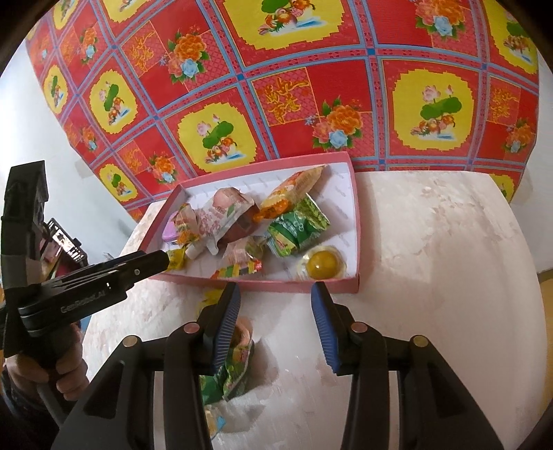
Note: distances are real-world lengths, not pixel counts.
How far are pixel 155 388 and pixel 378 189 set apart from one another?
1.124 feet

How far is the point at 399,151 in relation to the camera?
229 mm

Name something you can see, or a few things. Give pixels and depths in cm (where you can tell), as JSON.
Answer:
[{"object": "yellow jelly cup", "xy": [322, 264], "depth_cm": 17.6}, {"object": "marble table", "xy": [432, 277], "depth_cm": 14.7}, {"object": "pink-rimmed white box", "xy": [356, 225]}, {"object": "green packet", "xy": [234, 374], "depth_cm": 12.8}]

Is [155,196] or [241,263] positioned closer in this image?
[241,263]

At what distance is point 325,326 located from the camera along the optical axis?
0.279 ft

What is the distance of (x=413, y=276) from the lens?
15.5 cm

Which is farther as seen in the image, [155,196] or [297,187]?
[155,196]

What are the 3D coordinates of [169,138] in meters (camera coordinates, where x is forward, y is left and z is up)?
(0.276, 0.167, 0.144)

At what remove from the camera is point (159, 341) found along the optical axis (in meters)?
0.069

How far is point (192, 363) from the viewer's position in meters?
0.058

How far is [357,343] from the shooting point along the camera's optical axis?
6.9 centimetres

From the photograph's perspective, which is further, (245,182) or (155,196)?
(155,196)

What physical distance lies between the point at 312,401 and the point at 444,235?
0.191m

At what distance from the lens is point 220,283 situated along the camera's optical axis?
0.189 m

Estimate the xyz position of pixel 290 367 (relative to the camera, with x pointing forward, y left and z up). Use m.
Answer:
(0.144, -0.010, -0.107)

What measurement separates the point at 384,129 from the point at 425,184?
8.5cm

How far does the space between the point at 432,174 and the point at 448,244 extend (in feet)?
0.360

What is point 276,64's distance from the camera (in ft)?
0.585
